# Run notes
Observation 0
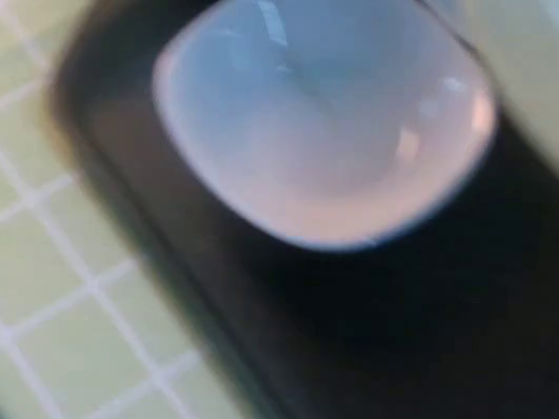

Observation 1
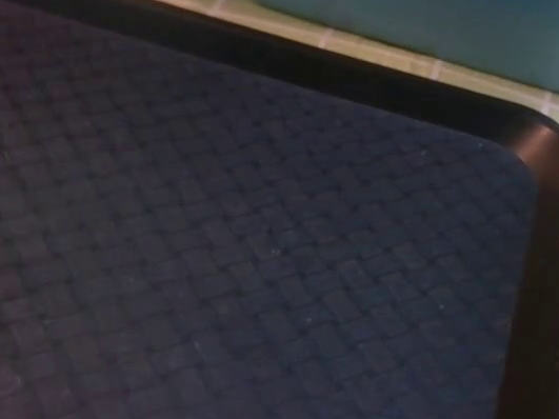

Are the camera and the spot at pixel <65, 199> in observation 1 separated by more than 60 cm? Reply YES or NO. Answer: NO.
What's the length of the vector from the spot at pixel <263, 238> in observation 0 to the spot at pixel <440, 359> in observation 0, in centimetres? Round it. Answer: 9 cm.
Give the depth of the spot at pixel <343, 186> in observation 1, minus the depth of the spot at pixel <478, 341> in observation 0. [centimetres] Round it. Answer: -5 cm.
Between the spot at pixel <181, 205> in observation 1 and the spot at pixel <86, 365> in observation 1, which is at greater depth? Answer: The spot at pixel <181, 205> in observation 1.
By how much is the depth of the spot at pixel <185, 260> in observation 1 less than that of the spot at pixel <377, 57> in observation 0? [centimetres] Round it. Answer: 13 cm.
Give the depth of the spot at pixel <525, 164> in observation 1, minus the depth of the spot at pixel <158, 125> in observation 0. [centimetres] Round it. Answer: -8 cm.
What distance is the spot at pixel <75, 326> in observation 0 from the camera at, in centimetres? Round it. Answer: 41 cm.
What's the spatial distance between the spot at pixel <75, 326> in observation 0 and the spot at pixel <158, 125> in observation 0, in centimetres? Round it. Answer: 10 cm.
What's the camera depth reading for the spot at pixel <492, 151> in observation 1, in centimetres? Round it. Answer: 36 cm.
